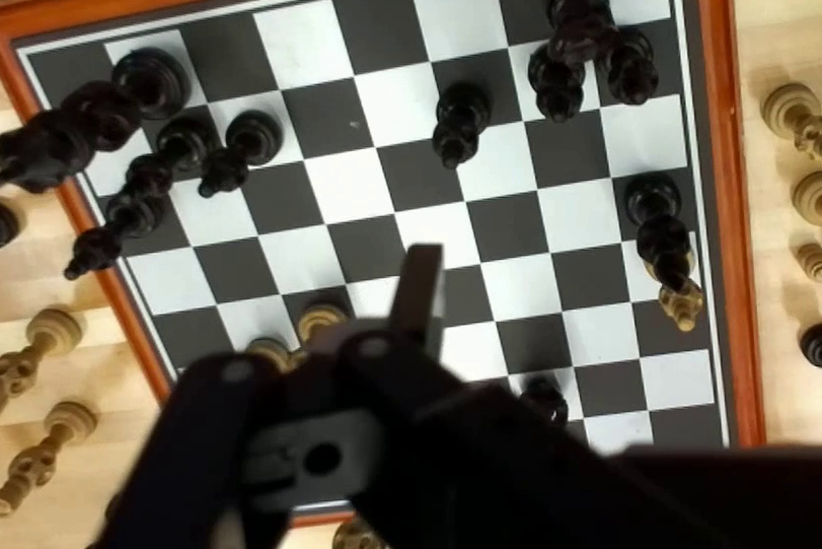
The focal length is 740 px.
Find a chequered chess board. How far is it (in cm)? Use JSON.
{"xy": [340, 51], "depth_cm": 36.9}
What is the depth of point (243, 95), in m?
0.38
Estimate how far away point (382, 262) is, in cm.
42.0
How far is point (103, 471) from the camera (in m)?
0.52
